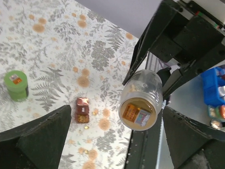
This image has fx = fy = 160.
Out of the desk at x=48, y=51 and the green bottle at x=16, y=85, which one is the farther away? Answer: desk
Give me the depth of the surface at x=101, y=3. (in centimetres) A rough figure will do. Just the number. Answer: 77
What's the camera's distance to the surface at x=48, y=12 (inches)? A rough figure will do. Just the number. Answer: 26
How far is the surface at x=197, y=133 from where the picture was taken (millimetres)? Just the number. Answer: 80
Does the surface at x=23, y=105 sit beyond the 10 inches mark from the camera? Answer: Yes
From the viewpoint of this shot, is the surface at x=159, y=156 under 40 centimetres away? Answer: No
